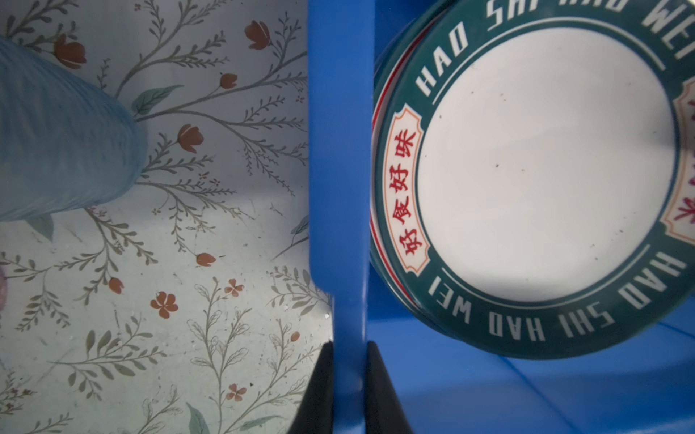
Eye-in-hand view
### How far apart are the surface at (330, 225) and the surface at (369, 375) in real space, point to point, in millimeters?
45 mm

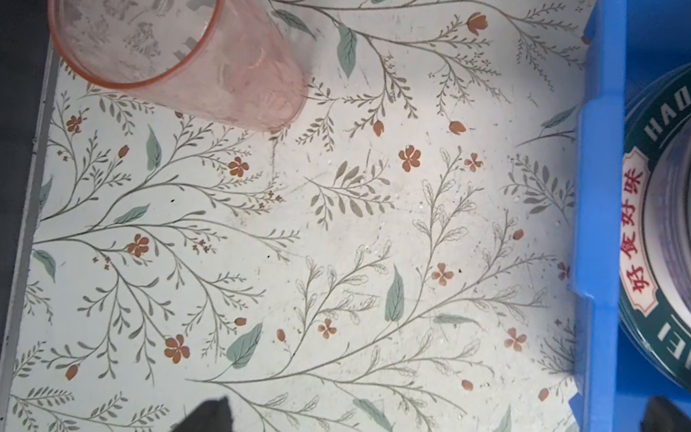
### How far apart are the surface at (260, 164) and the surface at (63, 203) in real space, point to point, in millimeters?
155 mm

